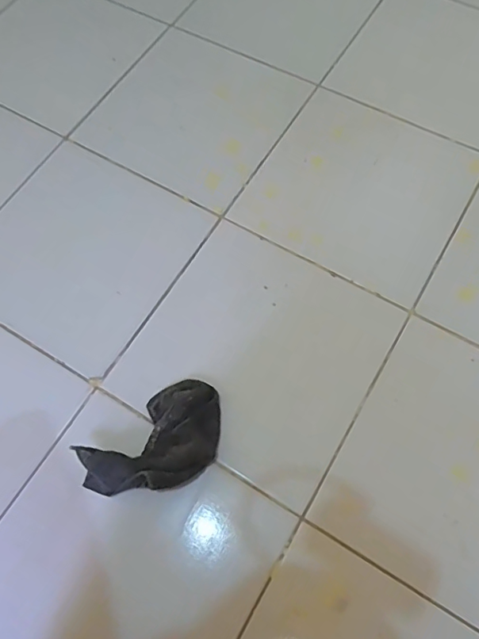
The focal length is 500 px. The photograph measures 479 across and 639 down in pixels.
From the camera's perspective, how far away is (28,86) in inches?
39.72

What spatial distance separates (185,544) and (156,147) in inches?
22.05

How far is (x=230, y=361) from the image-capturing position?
65.0 cm

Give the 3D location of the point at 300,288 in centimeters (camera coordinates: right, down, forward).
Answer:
(8.3, -4.3, 67.8)

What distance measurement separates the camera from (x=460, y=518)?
56.6 cm

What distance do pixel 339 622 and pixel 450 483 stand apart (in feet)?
0.655

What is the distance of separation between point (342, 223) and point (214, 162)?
220mm

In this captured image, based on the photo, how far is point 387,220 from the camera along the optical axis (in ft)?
2.331

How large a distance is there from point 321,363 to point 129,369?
0.248m

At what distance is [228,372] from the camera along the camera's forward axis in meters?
0.646

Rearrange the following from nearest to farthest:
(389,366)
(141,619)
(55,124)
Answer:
(141,619) → (389,366) → (55,124)

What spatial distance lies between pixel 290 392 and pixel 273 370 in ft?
0.118

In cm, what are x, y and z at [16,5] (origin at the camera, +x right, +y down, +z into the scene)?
(-40.5, -57.0, 90.4)

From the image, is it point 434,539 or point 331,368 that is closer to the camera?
point 434,539

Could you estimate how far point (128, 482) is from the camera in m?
0.559

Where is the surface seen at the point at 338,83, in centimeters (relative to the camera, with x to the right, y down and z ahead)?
(16.0, -38.1, 80.6)

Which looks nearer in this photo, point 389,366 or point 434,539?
point 434,539

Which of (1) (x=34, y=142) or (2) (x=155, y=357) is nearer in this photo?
(2) (x=155, y=357)

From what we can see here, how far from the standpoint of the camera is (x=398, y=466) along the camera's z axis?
1.934 ft

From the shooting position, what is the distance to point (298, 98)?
789 mm

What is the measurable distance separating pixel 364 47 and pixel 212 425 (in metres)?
0.673

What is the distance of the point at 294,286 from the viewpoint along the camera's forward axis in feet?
2.230

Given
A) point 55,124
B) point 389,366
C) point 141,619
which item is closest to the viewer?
point 141,619
